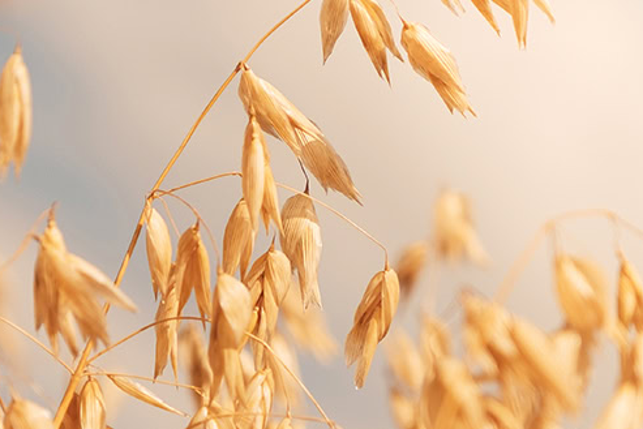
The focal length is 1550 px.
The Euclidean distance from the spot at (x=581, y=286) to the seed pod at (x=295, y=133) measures 4 cm.
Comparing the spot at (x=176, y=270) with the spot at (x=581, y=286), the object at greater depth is the spot at (x=176, y=270).
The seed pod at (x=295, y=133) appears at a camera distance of 21 cm.
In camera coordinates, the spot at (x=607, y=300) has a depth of 19 cm.
